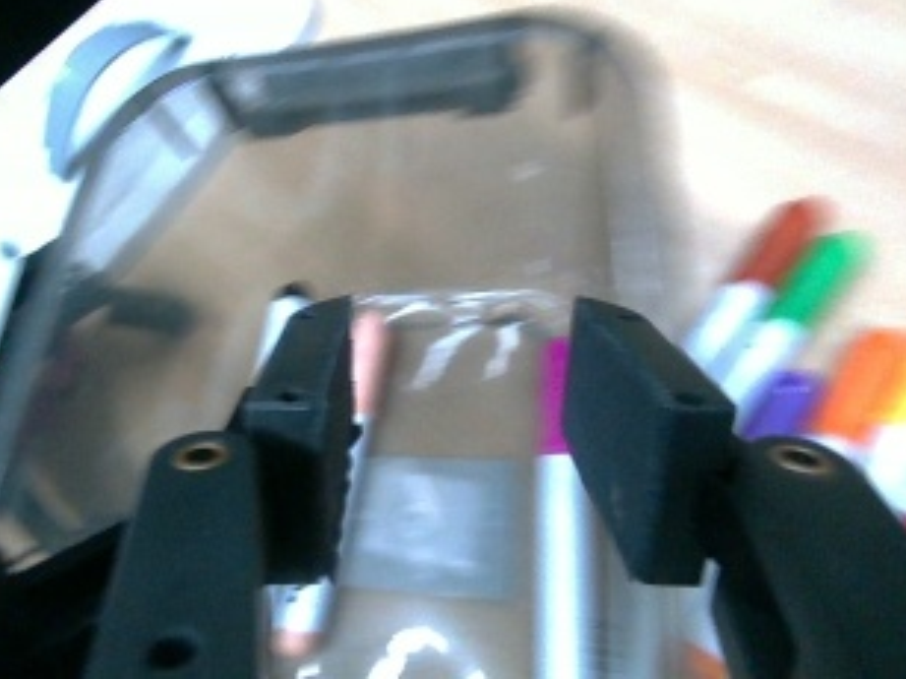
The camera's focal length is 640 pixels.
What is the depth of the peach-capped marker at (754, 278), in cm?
23.0
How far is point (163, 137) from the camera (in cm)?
20.7
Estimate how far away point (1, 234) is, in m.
0.387
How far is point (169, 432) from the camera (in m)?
0.302
